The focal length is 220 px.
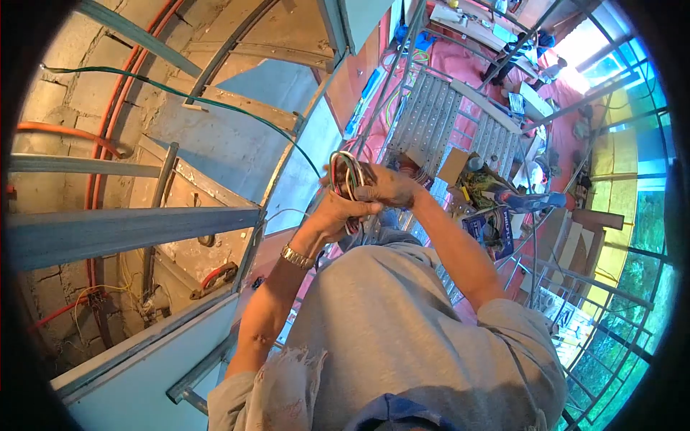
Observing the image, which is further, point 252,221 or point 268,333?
point 252,221

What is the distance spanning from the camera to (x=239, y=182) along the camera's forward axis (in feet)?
5.129

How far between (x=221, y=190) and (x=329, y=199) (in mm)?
386

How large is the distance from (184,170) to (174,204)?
0.412 feet

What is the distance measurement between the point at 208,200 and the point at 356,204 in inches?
19.31

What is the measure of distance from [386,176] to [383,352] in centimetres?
28.2

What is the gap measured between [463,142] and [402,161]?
359.9 cm

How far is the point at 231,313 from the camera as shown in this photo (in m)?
0.567

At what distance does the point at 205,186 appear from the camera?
0.577 m

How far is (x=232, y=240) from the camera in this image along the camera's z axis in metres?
0.580

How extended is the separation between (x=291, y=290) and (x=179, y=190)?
1.848 feet

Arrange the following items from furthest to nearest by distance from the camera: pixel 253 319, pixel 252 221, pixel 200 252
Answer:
pixel 200 252
pixel 252 221
pixel 253 319

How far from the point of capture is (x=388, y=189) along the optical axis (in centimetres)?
36.4

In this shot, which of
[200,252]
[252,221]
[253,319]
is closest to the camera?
[253,319]

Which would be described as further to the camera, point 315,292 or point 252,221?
point 252,221

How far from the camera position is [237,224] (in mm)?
454

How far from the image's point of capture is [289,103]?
1.602 m

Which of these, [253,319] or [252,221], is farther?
[252,221]

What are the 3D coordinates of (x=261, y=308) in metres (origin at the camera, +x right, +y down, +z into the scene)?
(-0.154, 0.173, 0.357)

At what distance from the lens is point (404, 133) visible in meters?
1.487

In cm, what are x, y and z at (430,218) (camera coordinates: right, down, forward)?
(15.6, 0.8, 38.9)

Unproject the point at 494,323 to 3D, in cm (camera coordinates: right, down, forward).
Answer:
(21.2, 15.7, 23.4)

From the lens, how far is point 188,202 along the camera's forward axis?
59.0cm
